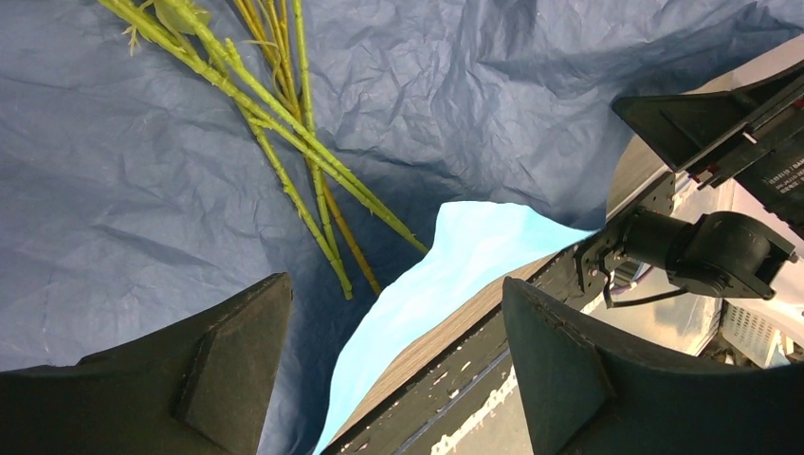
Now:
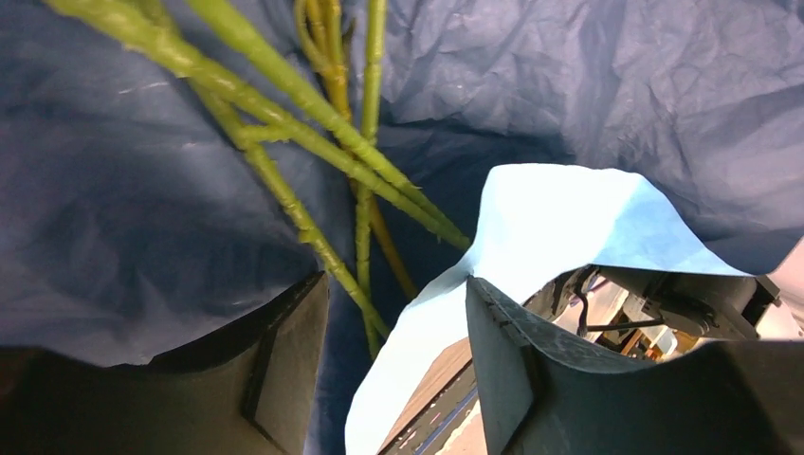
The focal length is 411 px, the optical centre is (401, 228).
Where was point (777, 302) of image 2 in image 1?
[794, 258]
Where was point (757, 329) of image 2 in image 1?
[771, 286]
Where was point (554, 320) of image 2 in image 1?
[592, 305]
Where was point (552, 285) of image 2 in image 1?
[569, 259]
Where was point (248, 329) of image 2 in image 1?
on the gripper
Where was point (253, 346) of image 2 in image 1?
on the gripper
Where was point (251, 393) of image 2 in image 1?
on the gripper
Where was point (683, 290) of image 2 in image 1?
[693, 253]
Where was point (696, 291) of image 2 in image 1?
[704, 251]
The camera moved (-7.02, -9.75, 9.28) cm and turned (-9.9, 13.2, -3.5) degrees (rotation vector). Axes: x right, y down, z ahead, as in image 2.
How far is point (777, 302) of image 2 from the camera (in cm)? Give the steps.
In image 1: (794, 258)
Lens distortion: small
With the camera's turn undone = (794, 258) rotated by (9.9, -13.2, 3.5) degrees = (643, 205)
Shift in x = 643 - 777 = -134 px
Pixels from centre = 643 - 401 = 242 px
Depth = (focal length × move right - pixels from centre × move ahead) / shift = (411 × (-7.02) - 242 × 9.28) / (-134) = (-2885.22 - 2245.76) / (-134) = -5130.98 / (-134) = 38.3 cm
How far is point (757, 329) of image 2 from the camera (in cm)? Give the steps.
In image 1: (771, 286)
Lens distortion: small
With the camera's turn undone = (771, 286) rotated by (9.9, -13.2, 3.5) degrees = (622, 227)
Shift in x = 622 - 757 = -135 px
Pixels from centre = 622 - 401 = 221 px
Depth = (focal length × move right - pixels from centre × move ahead) / shift = (411 × (-7.02) - 221 × 9.28) / (-135) = (-2885.22 - 2050.88) / (-135) = -4936.1 / (-135) = 36.6 cm
